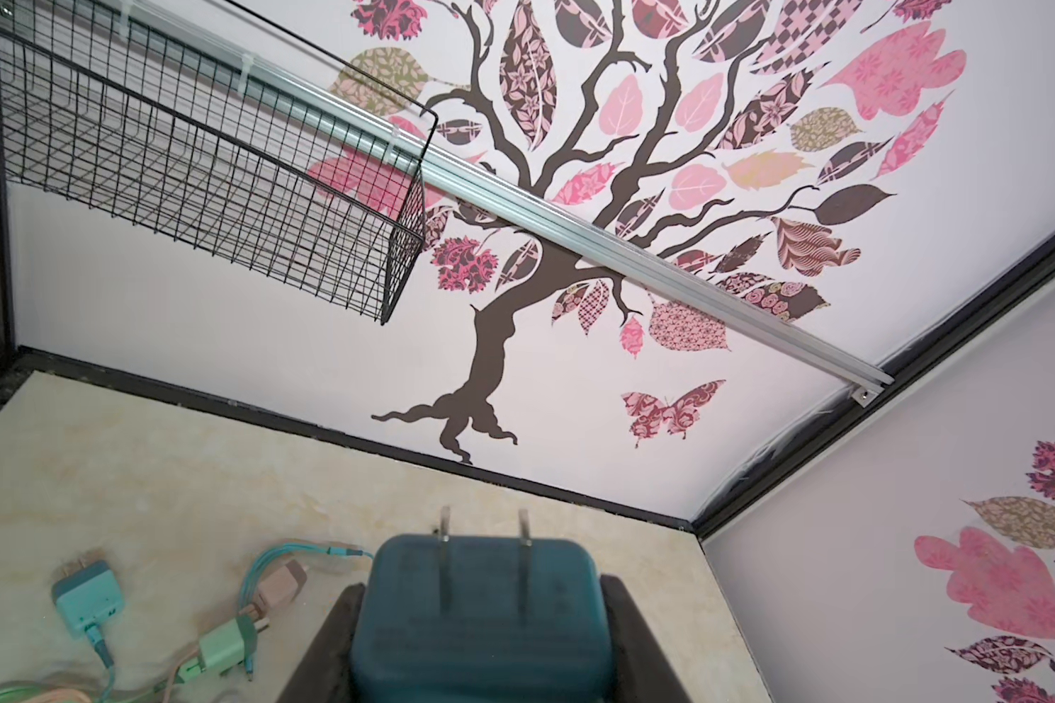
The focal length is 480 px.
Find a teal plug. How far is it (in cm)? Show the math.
Position in the image: (89, 599)
Edge pixels: (75, 572), (102, 623)
Span in the image = sqrt((102 - 75)**2 + (623 - 572)**2) = 58 px
Physical span ~ 4.9 cm
Distance from the camera = focal length * physical span / span in the image = 480 * 4.9 / 58 = 40.6 cm
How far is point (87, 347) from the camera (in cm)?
60.5
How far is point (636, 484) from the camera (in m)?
0.936
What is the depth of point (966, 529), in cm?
66.6
